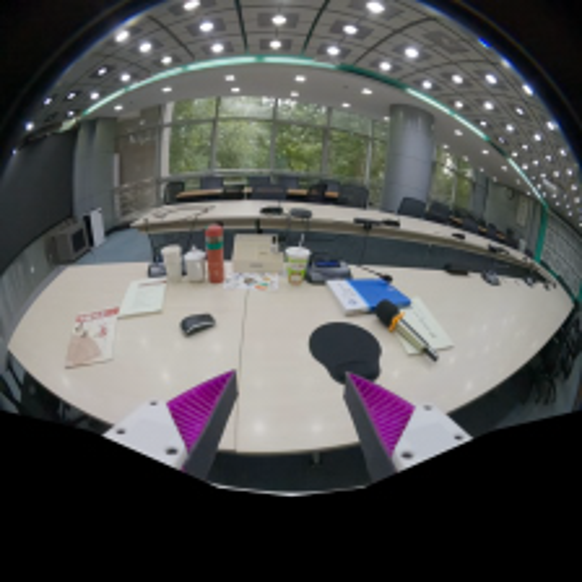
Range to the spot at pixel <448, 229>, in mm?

About 2637 millimetres.

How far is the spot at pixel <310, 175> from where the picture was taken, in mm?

It's roughly 5154 millimetres from the lens.

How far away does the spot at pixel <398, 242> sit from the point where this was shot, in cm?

319.0 centimetres.

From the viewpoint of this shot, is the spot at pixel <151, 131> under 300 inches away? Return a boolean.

true

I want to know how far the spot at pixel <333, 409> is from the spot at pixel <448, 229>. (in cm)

I'd say 330.1 centimetres.

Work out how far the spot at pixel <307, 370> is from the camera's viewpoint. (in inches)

It's about 20.9 inches away.

